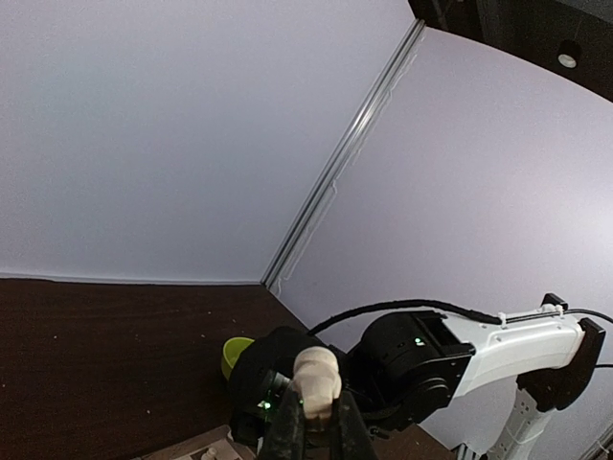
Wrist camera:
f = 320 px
Which sits further from the lens, pixel (128, 273) or pixel (119, 190)?
Looks like pixel (128, 273).

Along the viewing direction, how far away is pixel (302, 150)? I need it in inches.
Its depth is about 31.7 inches.

Camera-wise, pixel (259, 286) or pixel (540, 231), which is closer?
Pretty sure it's pixel (540, 231).

Find the depth of pixel (434, 213). I need it in inches.
Looks like 30.2 inches.

Let me know the depth of pixel (303, 74). I need it in inches.
That's 26.2 inches.

What's the distance between pixel (303, 74) and pixel (302, 150)? I need it in inches.
I get 8.0 inches.

